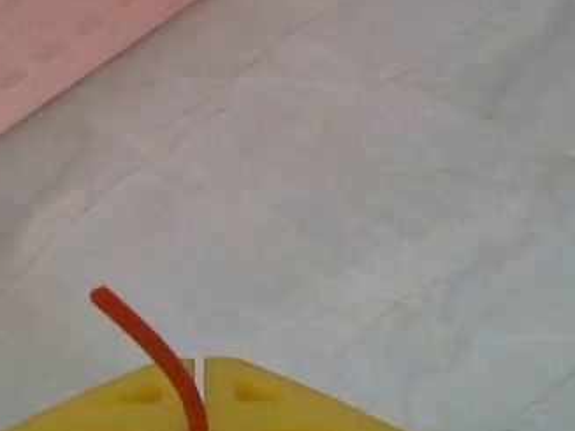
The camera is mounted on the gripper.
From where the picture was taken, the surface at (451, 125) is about 0.191 m away.
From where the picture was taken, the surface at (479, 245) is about 0.179 m away.
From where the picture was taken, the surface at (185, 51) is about 0.215 m away.
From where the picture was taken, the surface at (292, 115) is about 0.201 m away.
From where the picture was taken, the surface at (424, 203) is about 0.185 m away.
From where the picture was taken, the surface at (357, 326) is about 0.179 m away.
